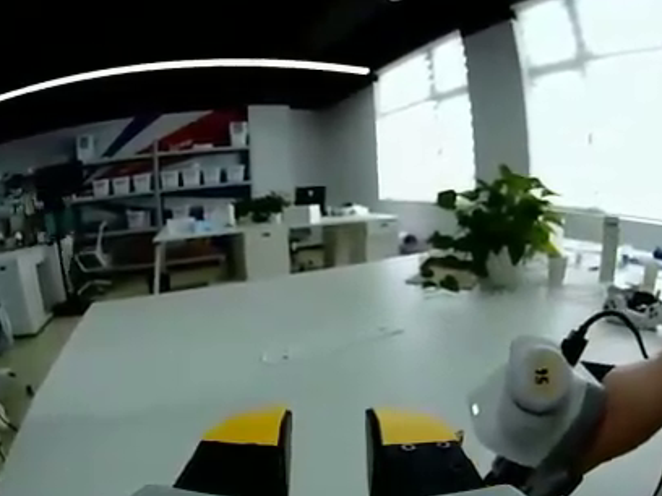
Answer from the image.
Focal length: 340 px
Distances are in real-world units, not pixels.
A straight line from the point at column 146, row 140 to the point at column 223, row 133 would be 138 cm long.
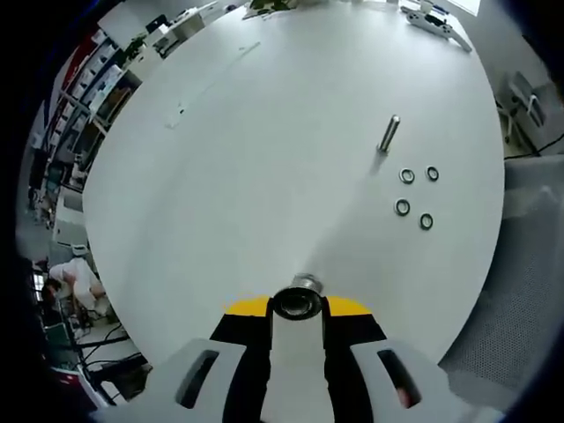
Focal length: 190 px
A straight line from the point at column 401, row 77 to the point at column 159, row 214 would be 48 cm long.
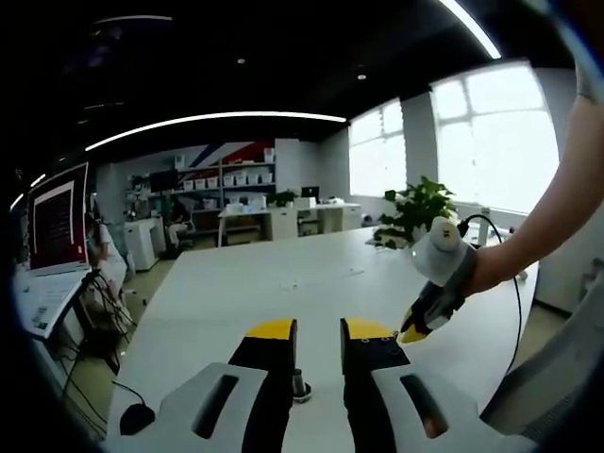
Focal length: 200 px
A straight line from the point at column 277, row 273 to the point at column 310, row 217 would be 422 cm long.
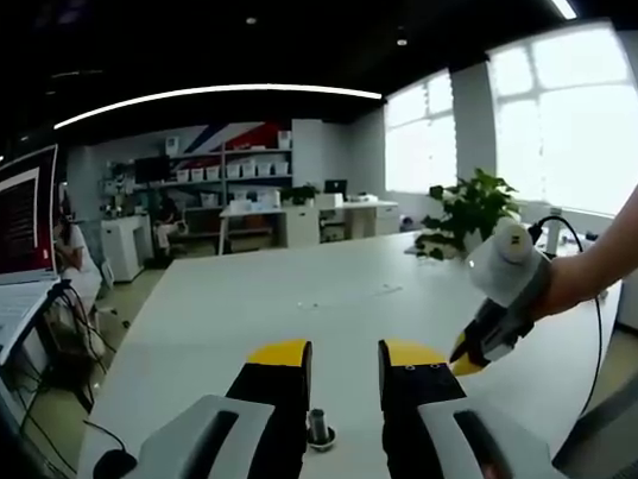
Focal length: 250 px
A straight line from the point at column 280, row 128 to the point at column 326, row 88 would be 218 cm long.
